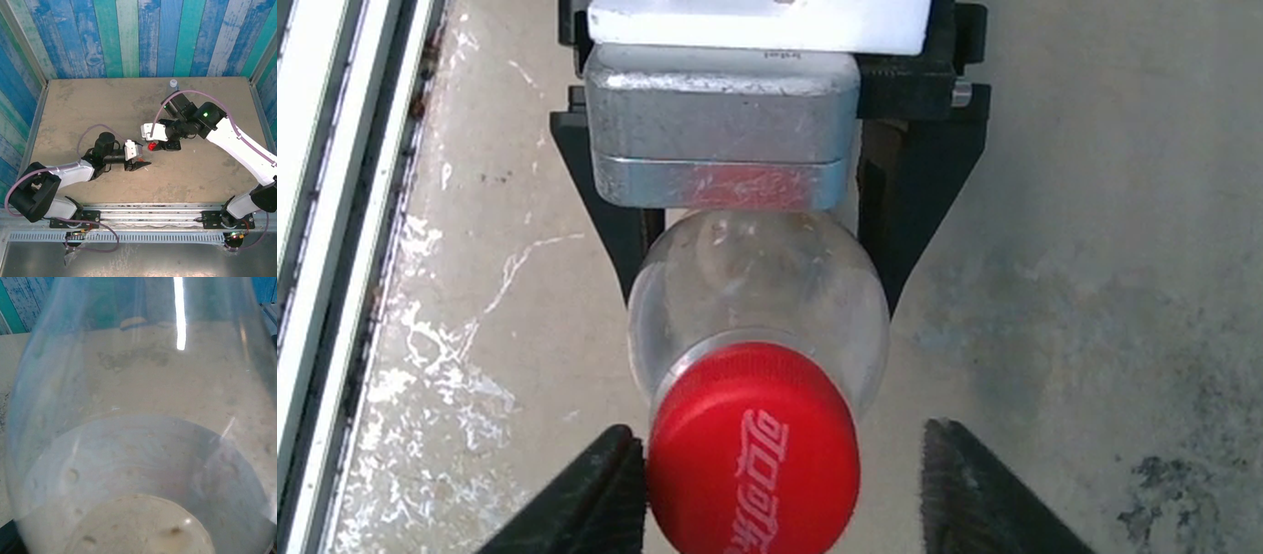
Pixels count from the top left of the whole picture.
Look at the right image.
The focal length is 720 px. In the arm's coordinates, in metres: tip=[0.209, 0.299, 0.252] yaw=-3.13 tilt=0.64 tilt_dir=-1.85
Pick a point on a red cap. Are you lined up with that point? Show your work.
Red cap: at (753, 485)
Going straight down, the gripper lands at: (786, 459)
Offset right in the image: about -0.005 m
Offset up in the image: about -0.003 m
Image right, in the arm's axes = (cos(yaw), sin(yaw)) = (cos(-3.13), sin(-3.13)) = (-1.000, -0.012)
Image up, in the arm's axes = (-sin(yaw), cos(yaw)) = (0.012, -1.000)
Move = offset right * image right + offset up * image up = -0.005 * (-1.000, -0.012) + (-0.003) * (0.012, -1.000) = (0.005, 0.003) m
Target = tip + move = (0.209, 0.299) + (0.005, 0.003) = (0.214, 0.302) m
Distance to move = sqrt(0.005^2 + 0.003^2) = 0.006 m
Lined up (within 0.02 m)? 0.006 < 0.02, so yes
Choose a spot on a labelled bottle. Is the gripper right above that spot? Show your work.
Labelled bottle: at (738, 330)
Going straight down, the gripper lands at: (786, 459)
Offset right in the image: about -0.005 m
Offset up in the image: about 0.017 m
Image right, in the arm's axes = (cos(yaw), sin(yaw)) = (cos(-3.13), sin(-3.13)) = (-1.000, -0.012)
Image up, in the arm's axes = (-sin(yaw), cos(yaw)) = (0.012, -1.000)
Move = offset right * image right + offset up * image up = -0.005 * (-1.000, -0.012) + 0.017 * (0.012, -1.000) = (0.005, -0.017) m
Target = tip + move = (0.209, 0.299) + (0.005, -0.017) = (0.214, 0.282) m
Distance to move = sqrt(0.005^2 + (-0.017)^2) = 0.018 m
Lined up (within 0.02 m)? 0.018 < 0.02, so yes
